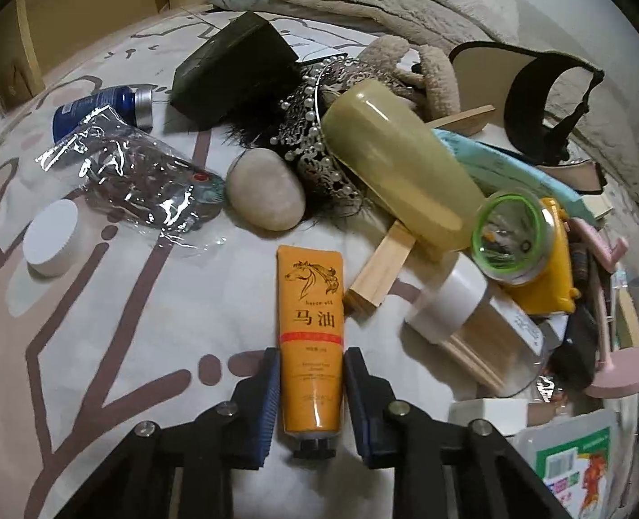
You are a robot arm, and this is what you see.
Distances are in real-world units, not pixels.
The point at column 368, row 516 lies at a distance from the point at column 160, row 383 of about 5 inches.
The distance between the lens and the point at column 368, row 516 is 3 inches.
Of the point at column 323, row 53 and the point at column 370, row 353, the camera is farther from the point at column 323, row 53.
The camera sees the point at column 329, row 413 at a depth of 4 inches.
